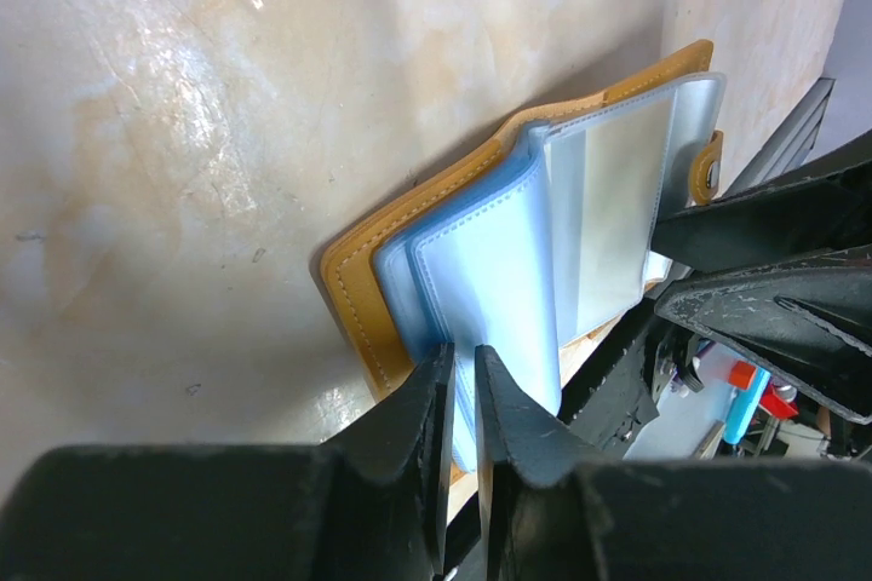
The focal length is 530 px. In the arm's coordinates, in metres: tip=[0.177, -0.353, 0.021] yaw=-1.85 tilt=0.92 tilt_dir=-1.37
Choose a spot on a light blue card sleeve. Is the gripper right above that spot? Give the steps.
Light blue card sleeve: at (488, 279)
Where the gripper would land: (432, 345)
Offset right in the image ≈ 0.007 m
Offset up in the image ≈ 0.024 m
Image right, in the arm's axes = (cos(yaw), sin(yaw)) = (cos(-1.85), sin(-1.85)) = (-0.276, -0.961)
Image up, in the arm's axes = (-sin(yaw), cos(yaw)) = (0.961, -0.276)
Move = offset right × image right + offset up × image up = 0.007 × (-0.276, -0.961) + 0.024 × (0.961, -0.276) = (0.021, -0.013) m
New position = tip + move = (0.177, -0.353) + (0.021, -0.013) = (0.198, -0.366) m
Length of the move = √(0.021² + (-0.013)²) = 0.025 m
Lined up (within 0.02 m)? 0.025 ≥ 0.02, so no
